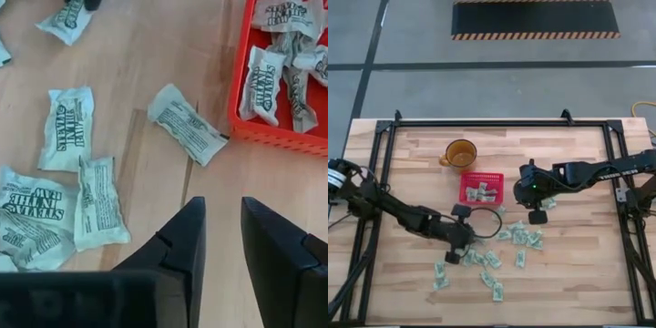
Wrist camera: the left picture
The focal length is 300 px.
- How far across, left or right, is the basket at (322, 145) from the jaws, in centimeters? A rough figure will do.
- Right by 5 centimeters.
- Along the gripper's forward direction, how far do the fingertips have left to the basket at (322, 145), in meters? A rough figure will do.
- Around 0.06 meters.
